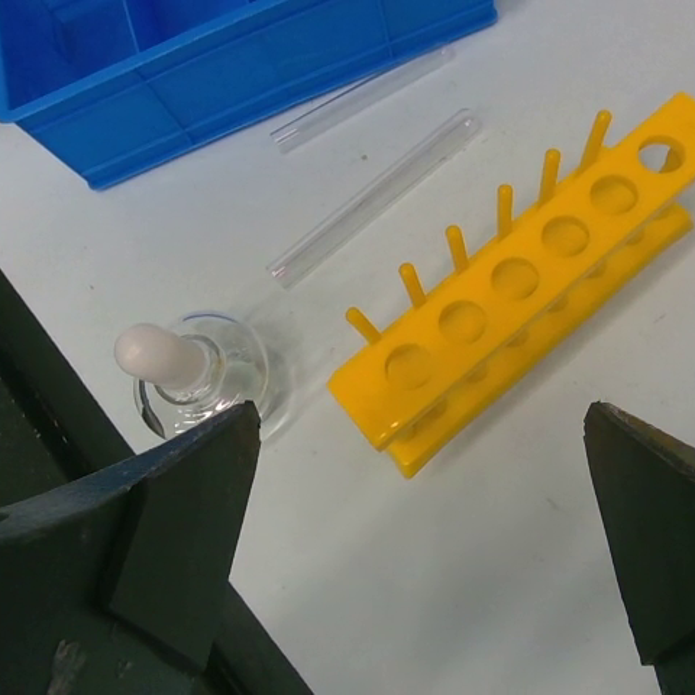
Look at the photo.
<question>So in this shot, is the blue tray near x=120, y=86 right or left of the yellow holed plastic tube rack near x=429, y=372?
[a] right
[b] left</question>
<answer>[b]</answer>
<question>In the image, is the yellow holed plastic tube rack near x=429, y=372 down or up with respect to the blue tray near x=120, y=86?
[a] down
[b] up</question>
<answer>[a]</answer>
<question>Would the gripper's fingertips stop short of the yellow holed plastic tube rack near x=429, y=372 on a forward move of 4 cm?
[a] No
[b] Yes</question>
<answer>[b]</answer>
